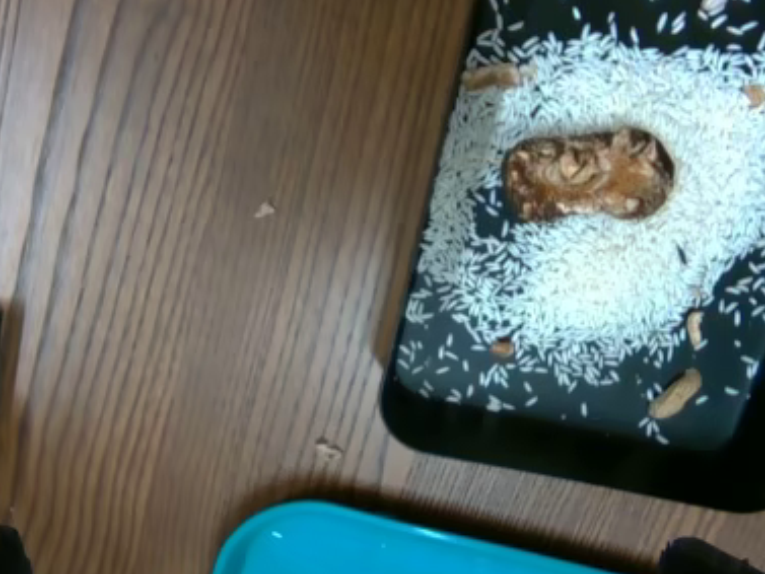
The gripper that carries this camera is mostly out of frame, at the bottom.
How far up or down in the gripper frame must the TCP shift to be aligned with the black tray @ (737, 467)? down: 12.1 cm
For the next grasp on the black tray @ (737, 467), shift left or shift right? right
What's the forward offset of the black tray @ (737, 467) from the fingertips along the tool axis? approx. 17.7 cm
